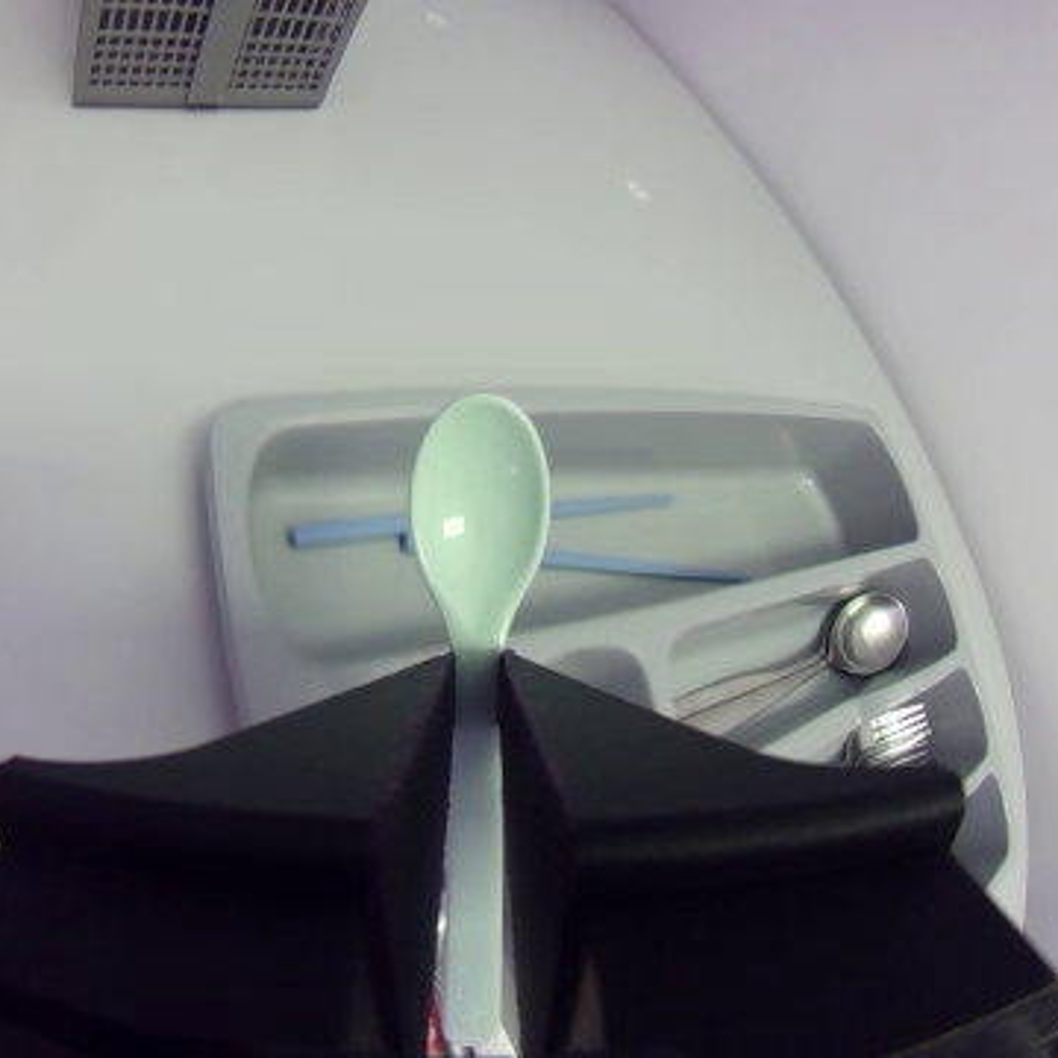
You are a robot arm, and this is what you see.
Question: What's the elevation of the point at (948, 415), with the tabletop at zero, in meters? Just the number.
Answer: 0.033

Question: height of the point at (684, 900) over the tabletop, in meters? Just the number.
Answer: 0.166

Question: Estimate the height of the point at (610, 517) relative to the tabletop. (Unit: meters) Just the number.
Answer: 0.000

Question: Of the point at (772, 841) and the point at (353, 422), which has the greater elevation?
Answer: point at (772, 841)

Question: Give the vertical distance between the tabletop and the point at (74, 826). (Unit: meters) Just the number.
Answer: 0.149

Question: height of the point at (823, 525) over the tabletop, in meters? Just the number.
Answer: 0.000

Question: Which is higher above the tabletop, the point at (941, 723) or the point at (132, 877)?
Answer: point at (132, 877)

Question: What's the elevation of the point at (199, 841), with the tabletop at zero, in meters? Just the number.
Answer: 0.154

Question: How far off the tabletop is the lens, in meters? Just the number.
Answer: 0.202

